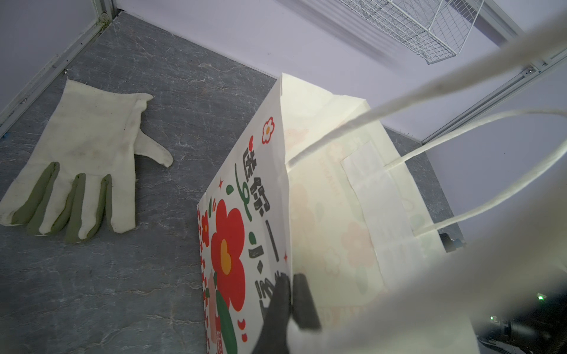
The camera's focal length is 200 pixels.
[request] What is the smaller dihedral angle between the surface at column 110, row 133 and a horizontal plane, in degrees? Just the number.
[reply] 9
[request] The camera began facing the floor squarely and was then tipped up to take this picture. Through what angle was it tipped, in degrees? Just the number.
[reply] 39
